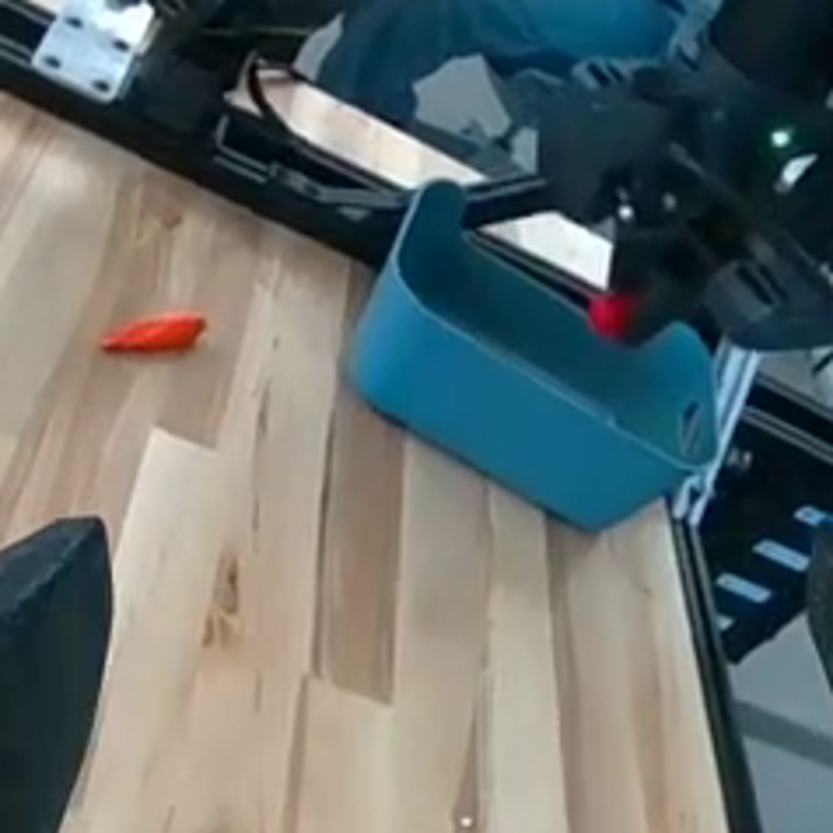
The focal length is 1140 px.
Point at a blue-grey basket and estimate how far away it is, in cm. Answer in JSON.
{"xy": [568, 411], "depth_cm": 58.9}
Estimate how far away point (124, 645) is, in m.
0.444
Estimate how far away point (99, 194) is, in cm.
62.8
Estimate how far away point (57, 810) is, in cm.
9.4
